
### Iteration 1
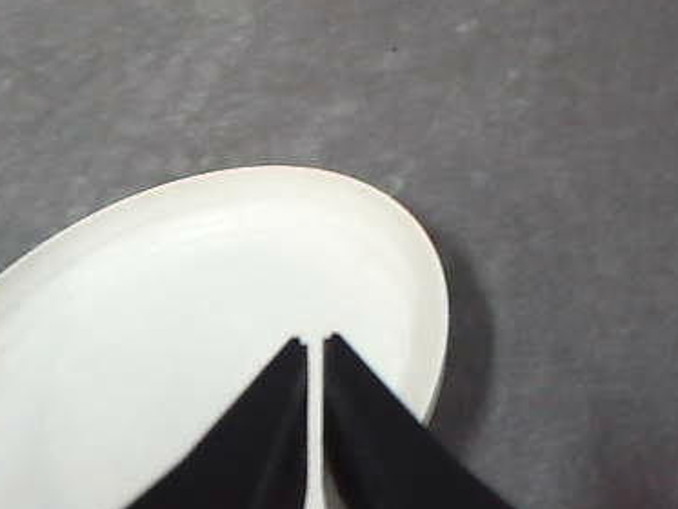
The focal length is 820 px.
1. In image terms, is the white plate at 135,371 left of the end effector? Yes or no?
Yes.

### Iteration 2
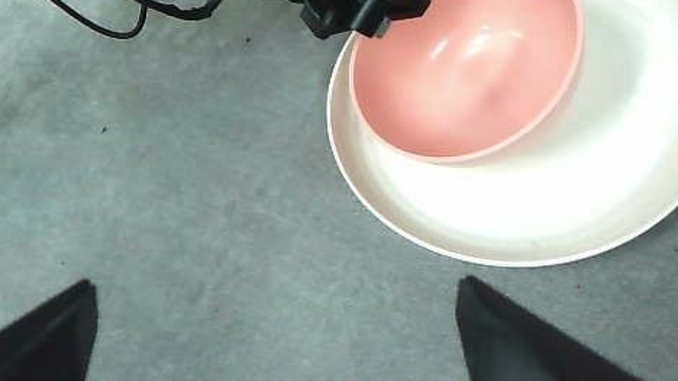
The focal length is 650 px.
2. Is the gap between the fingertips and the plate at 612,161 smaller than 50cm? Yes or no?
Yes.
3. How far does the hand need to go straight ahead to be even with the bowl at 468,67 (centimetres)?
27.4cm.
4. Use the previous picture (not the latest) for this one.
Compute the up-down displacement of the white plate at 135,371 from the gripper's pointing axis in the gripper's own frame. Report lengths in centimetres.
Down by 10.6cm.
